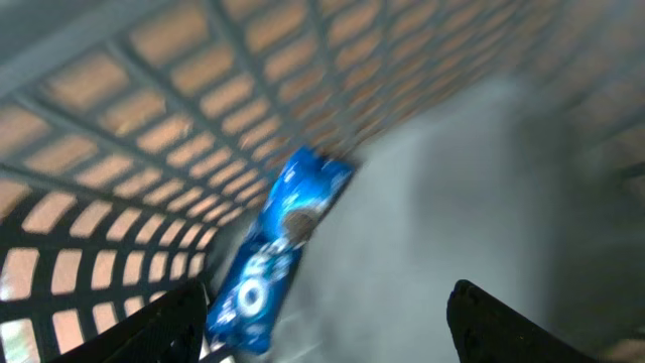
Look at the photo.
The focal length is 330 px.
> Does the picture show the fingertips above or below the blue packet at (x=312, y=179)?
below
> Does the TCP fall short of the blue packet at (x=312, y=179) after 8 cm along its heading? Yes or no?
yes
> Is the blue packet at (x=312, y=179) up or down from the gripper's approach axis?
down
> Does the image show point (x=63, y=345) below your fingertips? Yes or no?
yes
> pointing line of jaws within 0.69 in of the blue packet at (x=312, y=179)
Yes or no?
no
